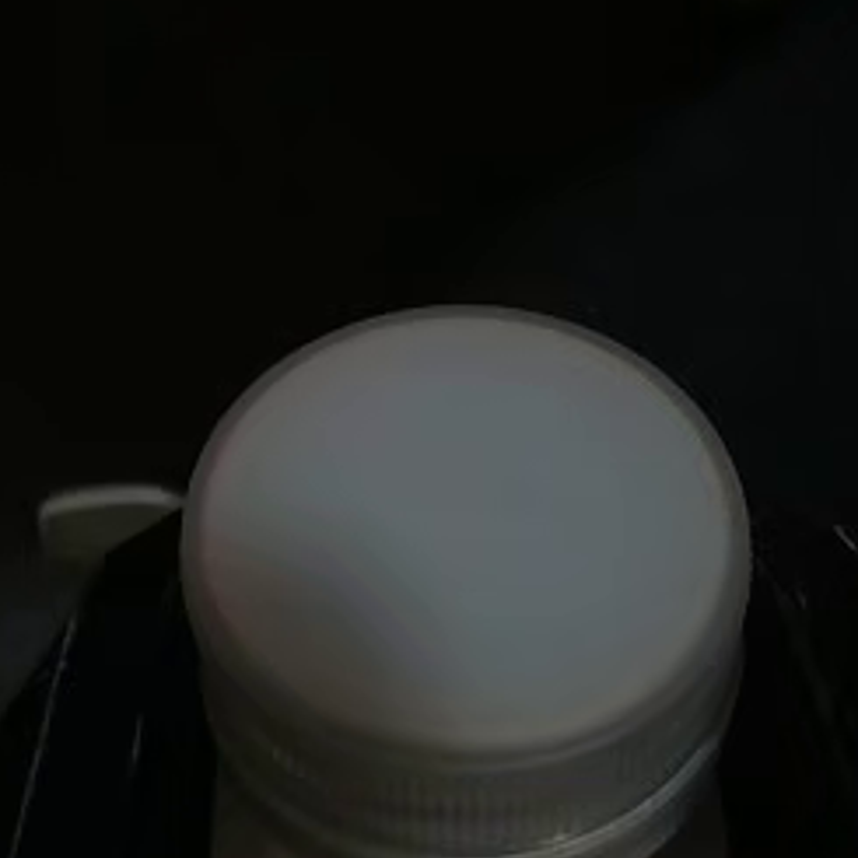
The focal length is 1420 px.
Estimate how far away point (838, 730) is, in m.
0.071
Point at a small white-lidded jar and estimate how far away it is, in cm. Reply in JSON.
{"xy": [464, 534], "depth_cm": 7.9}
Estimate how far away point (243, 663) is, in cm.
7.6
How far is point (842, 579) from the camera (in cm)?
7.8
